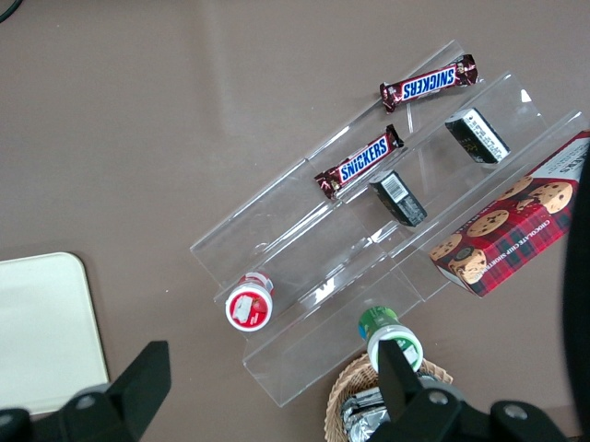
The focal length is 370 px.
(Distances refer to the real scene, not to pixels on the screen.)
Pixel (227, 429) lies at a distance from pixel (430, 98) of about 62 centimeters.
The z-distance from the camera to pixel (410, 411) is 9 centimeters.
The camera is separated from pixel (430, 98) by 56 centimeters.
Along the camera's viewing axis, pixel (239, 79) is 55 centimeters out.
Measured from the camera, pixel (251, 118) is 56 centimeters away.
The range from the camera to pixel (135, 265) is 57 centimeters.
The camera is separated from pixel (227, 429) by 60 centimeters.
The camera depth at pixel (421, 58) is 56 centimeters.
